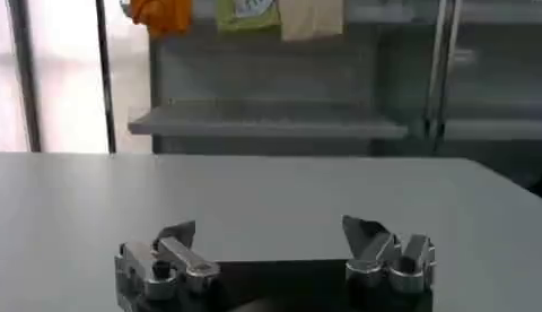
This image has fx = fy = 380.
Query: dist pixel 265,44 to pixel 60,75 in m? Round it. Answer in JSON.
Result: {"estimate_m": 1.0}
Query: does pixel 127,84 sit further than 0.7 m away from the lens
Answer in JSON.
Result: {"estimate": true}
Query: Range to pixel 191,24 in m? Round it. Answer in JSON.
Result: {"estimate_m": 1.1}
